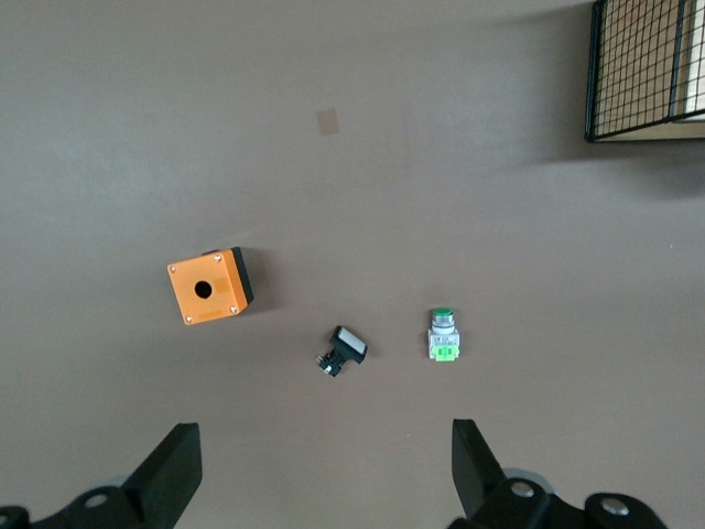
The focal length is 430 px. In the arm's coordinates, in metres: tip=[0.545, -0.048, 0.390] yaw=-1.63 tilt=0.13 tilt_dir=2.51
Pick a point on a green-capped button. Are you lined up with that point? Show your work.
Green-capped button: at (442, 335)
Spot straight below the gripper: (368, 257)
Gap right in the image: about 0.092 m
Gap up in the image: about -0.097 m
Image right, in the arm's axes = (cos(yaw), sin(yaw)) = (cos(-1.63), sin(-1.63)) = (-0.059, -0.998)
Image up, in the arm's axes = (-sin(yaw), cos(yaw)) = (0.998, -0.059)
Move = gap right * image right + gap up * image up = 0.092 * (-0.059, -0.998) + (-0.097) * (0.998, -0.059) = (-0.102, -0.086) m
New position = tip + move = (0.545, -0.048) + (-0.102, -0.086) = (0.443, -0.134) m
Distance to move = sqrt((-0.102)^2 + (-0.086)^2) = 0.133 m
Lined up (within 0.02 m)? 0.133 >= 0.02, so no
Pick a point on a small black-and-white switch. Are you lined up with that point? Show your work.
Small black-and-white switch: at (344, 348)
Spot straight below the gripper: (368, 257)
Gap right in the image: about -0.032 m
Gap up in the image: about -0.112 m
Image right, in the arm's axes = (cos(yaw), sin(yaw)) = (cos(-1.63), sin(-1.63)) = (-0.059, -0.998)
Image up, in the arm's axes = (-sin(yaw), cos(yaw)) = (0.998, -0.059)
Move = gap right * image right + gap up * image up = -0.032 * (-0.059, -0.998) + (-0.112) * (0.998, -0.059) = (-0.110, 0.039) m
New position = tip + move = (0.545, -0.048) + (-0.110, 0.039) = (0.435, -0.009) m
Distance to move = sqrt((-0.110)^2 + 0.039^2) = 0.117 m
Lined up (within 0.02 m)? 0.117 >= 0.02, so no
